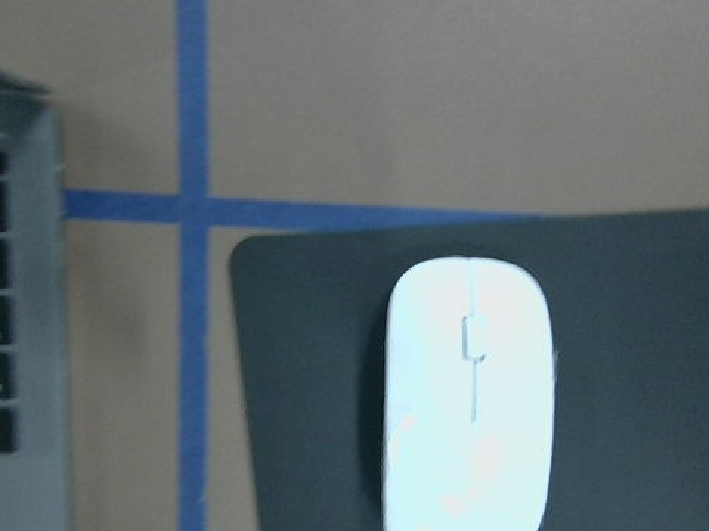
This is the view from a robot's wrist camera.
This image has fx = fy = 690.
[request] Q: distance between the surface at (579, 334) and the surface at (241, 385)? Reply in plain English.
[reply] approx 126 mm
[request] What's the range from the camera to the surface at (110, 0)? Reply in plain English.
[reply] 233 mm from the camera.
[request] What's the camera depth reading for the surface at (507, 418)? Reply in plain English.
[reply] The surface at (507, 418) sits about 230 mm away.
[request] Say the depth of the surface at (637, 204). Reply in plain English.
[reply] About 251 mm from the camera.
